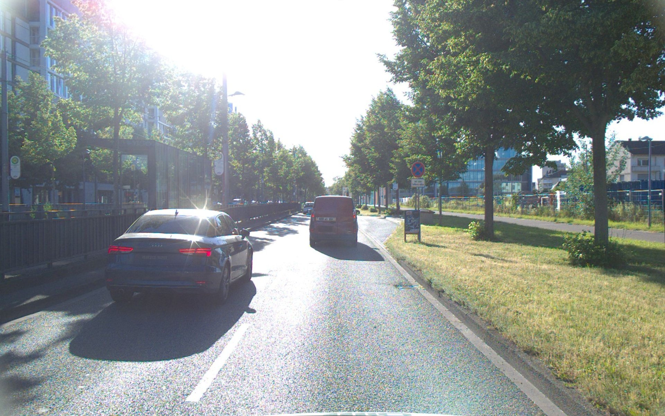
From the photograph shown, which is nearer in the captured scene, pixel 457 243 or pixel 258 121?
pixel 457 243

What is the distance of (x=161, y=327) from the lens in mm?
6923

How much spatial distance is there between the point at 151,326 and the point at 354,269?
22.2 ft

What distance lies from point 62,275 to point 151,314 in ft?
9.94

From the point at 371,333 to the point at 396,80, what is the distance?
65.7 ft

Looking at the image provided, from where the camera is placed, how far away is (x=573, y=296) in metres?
8.29

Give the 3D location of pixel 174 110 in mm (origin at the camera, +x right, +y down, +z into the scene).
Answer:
(-6703, -3667, 22870)

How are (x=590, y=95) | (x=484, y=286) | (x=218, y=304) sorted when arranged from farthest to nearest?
1. (x=590, y=95)
2. (x=484, y=286)
3. (x=218, y=304)

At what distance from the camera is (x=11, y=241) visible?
848cm

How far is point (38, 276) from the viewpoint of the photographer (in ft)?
29.3

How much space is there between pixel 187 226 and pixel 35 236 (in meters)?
3.13

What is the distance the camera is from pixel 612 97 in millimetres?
12881

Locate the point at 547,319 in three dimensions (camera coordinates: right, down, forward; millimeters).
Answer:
(2481, 1288, 6611)

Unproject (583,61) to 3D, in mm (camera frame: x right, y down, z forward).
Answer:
(5429, -3006, 12353)

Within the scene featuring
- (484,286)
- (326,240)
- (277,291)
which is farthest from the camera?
(326,240)

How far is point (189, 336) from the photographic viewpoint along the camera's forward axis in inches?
257

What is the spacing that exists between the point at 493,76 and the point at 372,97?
1899 inches

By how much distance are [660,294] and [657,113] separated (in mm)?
9853

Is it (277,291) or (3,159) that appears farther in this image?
(3,159)

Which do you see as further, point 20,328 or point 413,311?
point 413,311

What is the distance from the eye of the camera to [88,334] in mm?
6552

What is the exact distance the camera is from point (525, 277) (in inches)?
410

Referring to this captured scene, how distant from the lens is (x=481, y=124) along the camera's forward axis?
2001 centimetres
